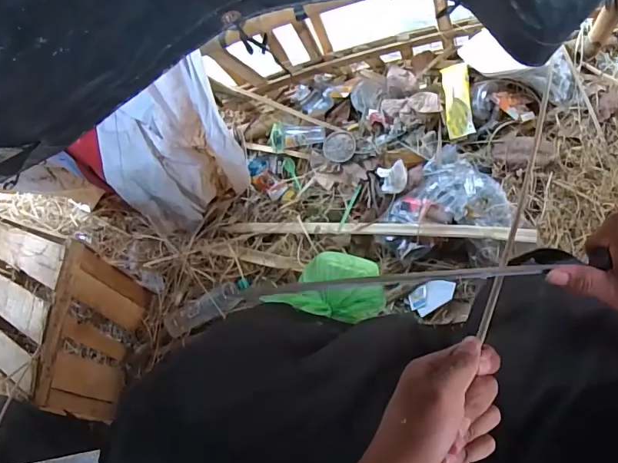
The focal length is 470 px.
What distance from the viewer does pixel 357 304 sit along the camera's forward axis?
96.4cm

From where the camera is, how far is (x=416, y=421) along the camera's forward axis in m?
0.27

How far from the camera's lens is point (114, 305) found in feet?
3.43

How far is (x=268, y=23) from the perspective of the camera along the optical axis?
79.3cm

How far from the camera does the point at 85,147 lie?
73.0cm

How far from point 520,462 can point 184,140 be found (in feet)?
2.77

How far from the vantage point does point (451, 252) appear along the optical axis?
1006 millimetres

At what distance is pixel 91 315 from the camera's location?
3.965 ft

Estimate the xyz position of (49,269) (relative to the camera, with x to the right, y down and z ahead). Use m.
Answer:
(-0.571, 0.056, 0.912)

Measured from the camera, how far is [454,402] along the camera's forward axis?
0.892 ft

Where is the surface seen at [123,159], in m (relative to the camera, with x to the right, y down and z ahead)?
(-0.336, -0.136, 0.796)

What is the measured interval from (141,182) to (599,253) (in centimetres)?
80.2

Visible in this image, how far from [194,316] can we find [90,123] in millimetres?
524

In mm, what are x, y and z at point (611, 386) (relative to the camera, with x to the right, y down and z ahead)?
(246, 124, 314)

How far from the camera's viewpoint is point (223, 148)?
863mm
